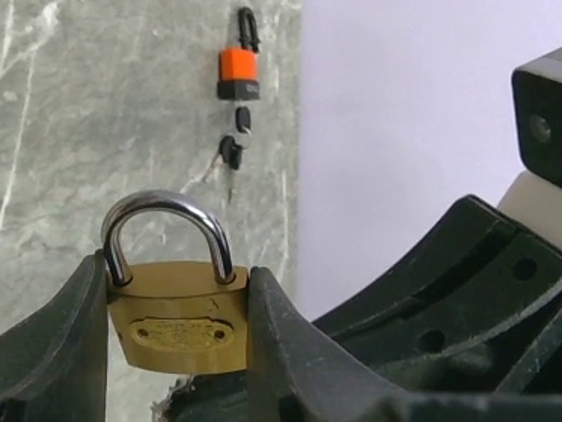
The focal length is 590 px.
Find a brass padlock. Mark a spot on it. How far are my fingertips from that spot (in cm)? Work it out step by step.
Where the fingertips would meet: at (188, 277), depth ≈ 14.9 cm
Brass padlock: at (178, 312), depth ≈ 14.3 cm
Forward = object depth - fingertip depth = 14.3 - 14.9 = -0.6 cm
Right of the fingertips ≈ -0.2 cm
Down from the fingertips ≈ 0.8 cm
Total distance = sqrt(forward^2 + right^2 + down^2) = sqrt((-0.6)^2 + (-0.2)^2 + 0.8^2) = 1.0 cm
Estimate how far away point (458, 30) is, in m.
0.60
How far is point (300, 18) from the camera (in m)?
0.64
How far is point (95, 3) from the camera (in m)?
0.37
